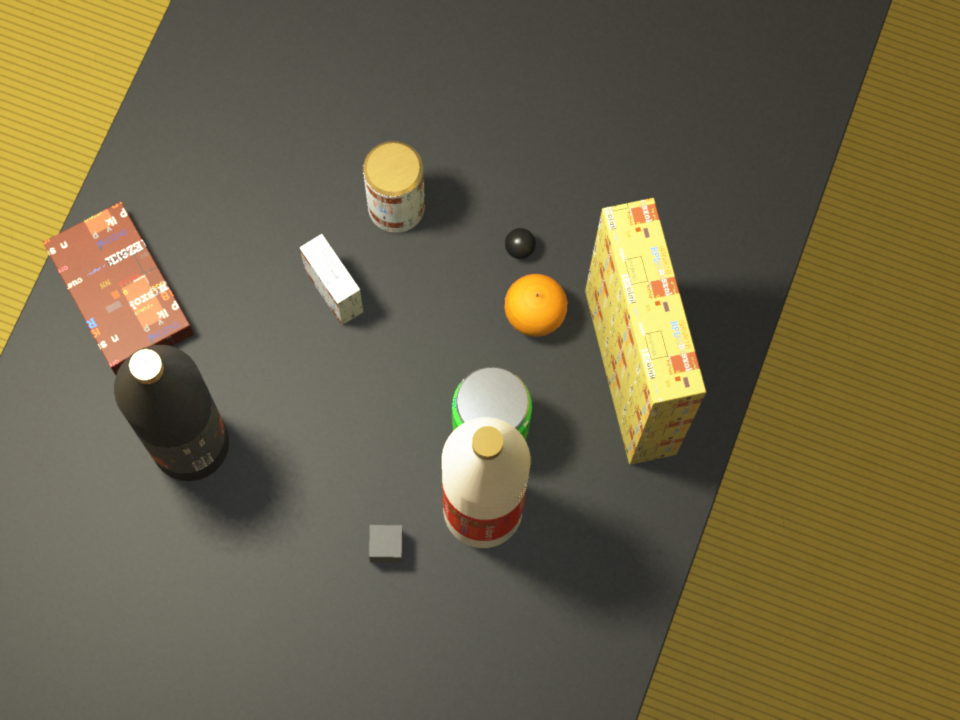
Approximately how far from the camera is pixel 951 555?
2915 millimetres

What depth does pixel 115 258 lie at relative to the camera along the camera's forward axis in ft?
6.869

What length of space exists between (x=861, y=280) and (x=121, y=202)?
1.397 meters

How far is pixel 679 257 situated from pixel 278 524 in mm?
554

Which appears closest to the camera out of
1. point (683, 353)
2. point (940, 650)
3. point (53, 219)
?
point (683, 353)

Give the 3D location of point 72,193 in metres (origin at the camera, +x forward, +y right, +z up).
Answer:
(3.071, -0.678, 0.277)

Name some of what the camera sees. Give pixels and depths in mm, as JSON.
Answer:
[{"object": "box", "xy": [331, 279], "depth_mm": 2043}]

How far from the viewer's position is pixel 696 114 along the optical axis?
219.4 centimetres

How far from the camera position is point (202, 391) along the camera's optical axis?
1.855 m

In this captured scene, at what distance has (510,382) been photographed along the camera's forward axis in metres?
1.988

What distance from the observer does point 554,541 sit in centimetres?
204.4

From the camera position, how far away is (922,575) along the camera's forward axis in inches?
114.37

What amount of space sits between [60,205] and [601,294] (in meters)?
1.356

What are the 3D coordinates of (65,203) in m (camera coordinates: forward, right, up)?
(3.066, -0.689, 0.260)

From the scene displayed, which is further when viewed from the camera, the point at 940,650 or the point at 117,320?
the point at 940,650

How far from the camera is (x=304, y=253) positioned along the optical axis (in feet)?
6.731

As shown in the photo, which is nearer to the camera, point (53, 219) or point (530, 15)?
point (530, 15)

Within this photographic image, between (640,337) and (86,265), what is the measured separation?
2.172ft
